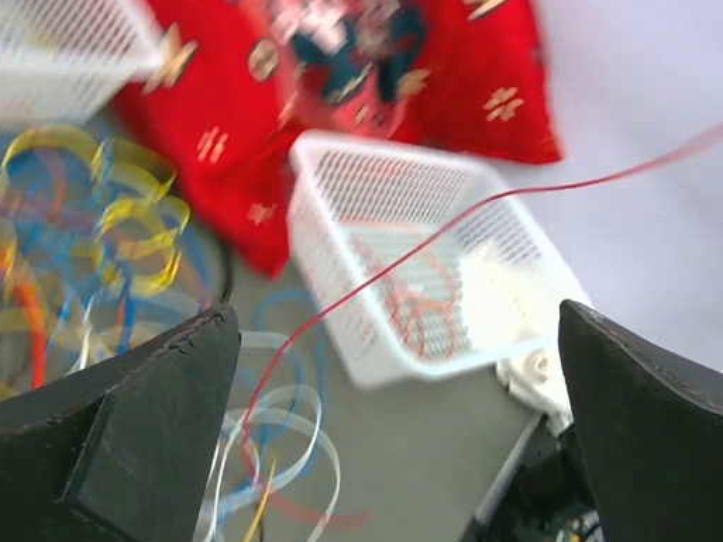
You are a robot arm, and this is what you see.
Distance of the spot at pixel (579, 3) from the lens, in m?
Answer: 0.684
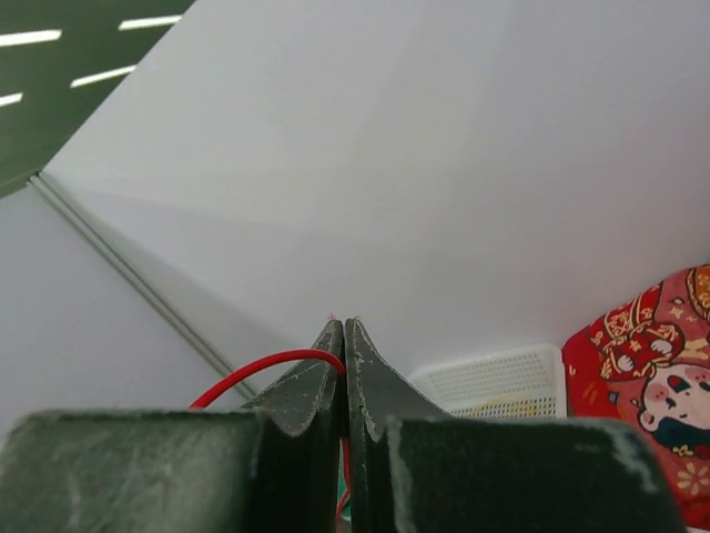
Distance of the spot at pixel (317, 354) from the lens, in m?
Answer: 0.107
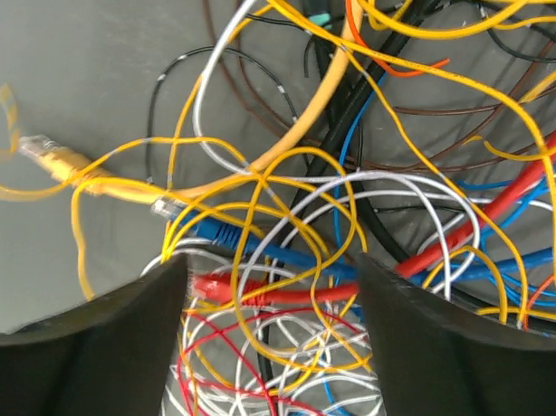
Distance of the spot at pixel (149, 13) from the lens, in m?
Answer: 0.145
